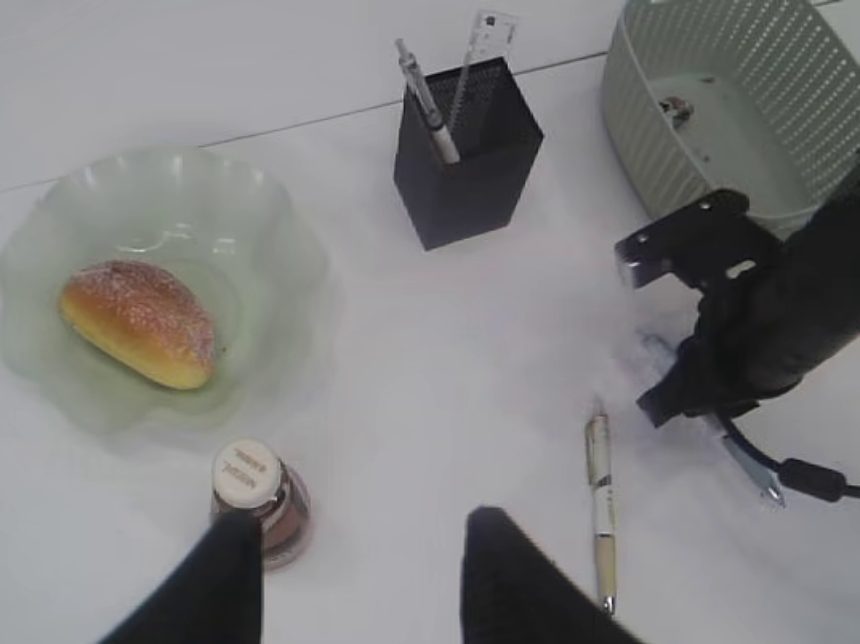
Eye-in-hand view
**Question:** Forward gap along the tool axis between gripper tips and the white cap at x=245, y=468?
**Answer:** Something like 0.224 meters.

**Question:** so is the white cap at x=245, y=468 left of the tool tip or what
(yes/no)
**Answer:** yes

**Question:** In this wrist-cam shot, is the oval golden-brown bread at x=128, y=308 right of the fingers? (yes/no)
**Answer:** no

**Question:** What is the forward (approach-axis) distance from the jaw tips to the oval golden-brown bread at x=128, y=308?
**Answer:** Approximately 0.385 meters.

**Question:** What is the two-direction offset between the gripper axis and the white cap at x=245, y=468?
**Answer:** The alignment correction needed for the white cap at x=245, y=468 in the end effector's frame is 0.052 meters to the left and 0.107 meters down.

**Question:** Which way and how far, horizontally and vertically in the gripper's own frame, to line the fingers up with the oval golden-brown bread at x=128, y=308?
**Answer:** The gripper should go 0.146 meters to the left and 0.079 meters down.

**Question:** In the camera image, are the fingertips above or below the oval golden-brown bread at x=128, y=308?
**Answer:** The fingertips appear below the oval golden-brown bread at x=128, y=308 in the camera image.

